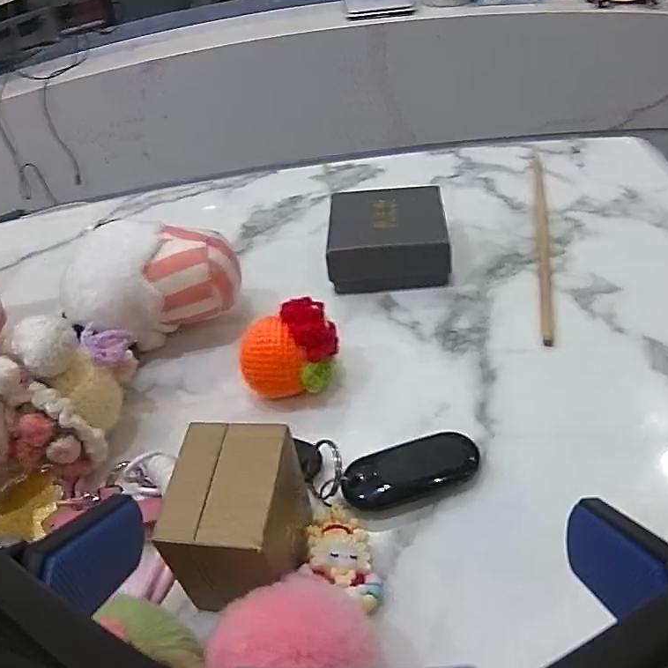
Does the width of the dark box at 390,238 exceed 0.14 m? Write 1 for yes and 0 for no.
0
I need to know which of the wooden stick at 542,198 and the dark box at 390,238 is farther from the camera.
The wooden stick.
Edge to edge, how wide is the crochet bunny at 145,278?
7.6 cm.
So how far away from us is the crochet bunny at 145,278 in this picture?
35.4 cm.
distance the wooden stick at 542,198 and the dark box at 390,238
14.7 cm.
